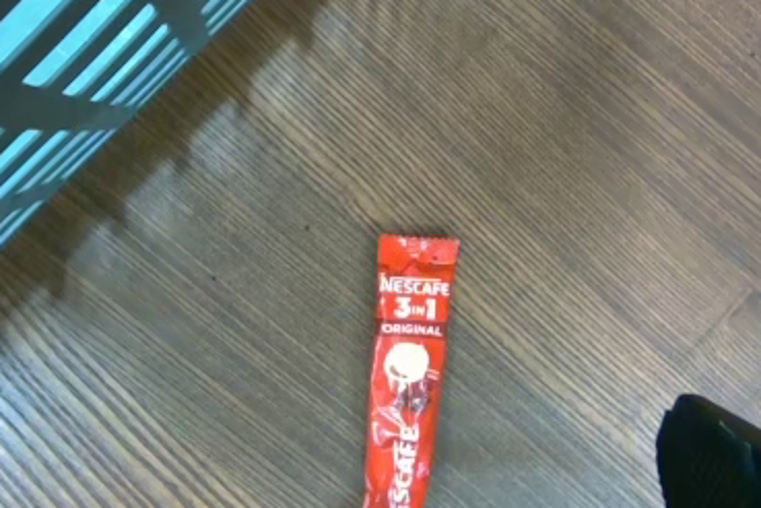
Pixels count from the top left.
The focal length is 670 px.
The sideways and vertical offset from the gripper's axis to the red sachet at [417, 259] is 3.7 cm to the right and 7.7 cm down.
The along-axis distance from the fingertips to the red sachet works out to 17.4 cm.
